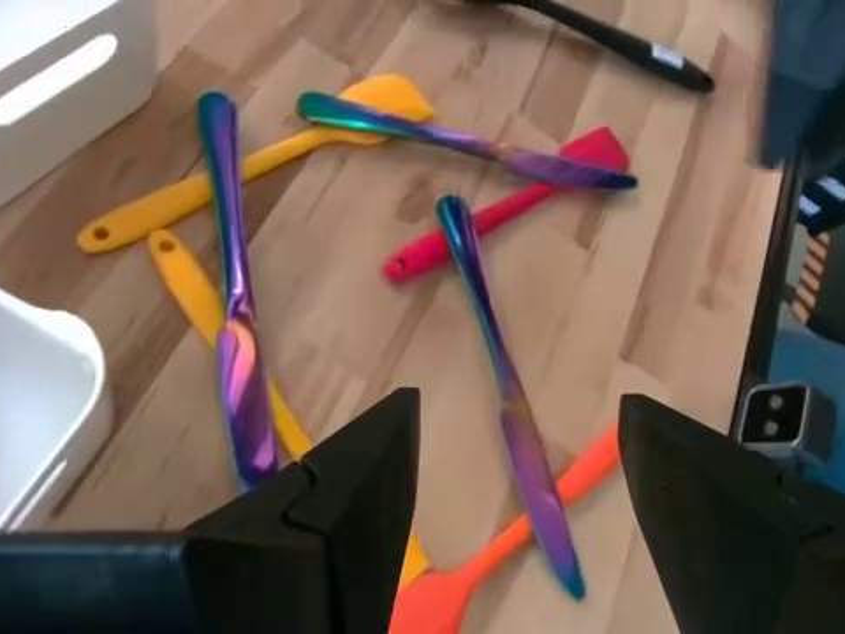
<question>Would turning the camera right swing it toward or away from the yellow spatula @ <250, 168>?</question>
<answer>away from</answer>
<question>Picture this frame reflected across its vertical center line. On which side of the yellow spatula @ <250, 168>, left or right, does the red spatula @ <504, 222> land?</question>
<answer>left</answer>
